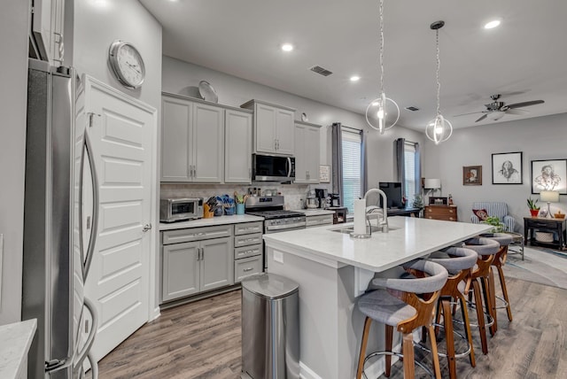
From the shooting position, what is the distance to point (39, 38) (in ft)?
3.02

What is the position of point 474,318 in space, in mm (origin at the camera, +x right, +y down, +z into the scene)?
(2025, 1367, 2865)

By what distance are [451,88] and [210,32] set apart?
4.18 metres

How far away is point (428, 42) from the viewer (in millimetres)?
3260

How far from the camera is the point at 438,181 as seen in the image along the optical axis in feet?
26.4

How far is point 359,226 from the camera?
225cm

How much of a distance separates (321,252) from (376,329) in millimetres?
885

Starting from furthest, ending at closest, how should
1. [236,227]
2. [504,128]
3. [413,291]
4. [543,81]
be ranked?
[504,128]
[543,81]
[236,227]
[413,291]

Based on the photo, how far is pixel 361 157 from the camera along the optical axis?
250 inches

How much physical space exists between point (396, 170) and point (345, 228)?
5636 mm

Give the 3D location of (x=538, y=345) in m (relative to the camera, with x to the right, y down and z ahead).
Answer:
(2.21, 1.36, 2.35)

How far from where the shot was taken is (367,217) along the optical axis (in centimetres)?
244

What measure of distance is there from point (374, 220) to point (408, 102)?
12.3 ft

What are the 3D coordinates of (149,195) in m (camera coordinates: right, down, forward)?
(-1.33, 0.06, 2.68)

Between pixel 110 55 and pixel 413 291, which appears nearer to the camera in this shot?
pixel 413 291

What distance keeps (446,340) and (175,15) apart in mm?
3722

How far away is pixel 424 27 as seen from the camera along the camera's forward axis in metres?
2.96

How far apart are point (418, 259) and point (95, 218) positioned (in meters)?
2.18

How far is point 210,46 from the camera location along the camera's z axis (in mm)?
3387

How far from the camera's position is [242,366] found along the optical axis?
1963 millimetres

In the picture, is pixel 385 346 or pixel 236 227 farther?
pixel 236 227

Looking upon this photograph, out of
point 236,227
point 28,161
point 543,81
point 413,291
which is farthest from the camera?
point 543,81

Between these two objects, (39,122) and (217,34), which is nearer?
(39,122)
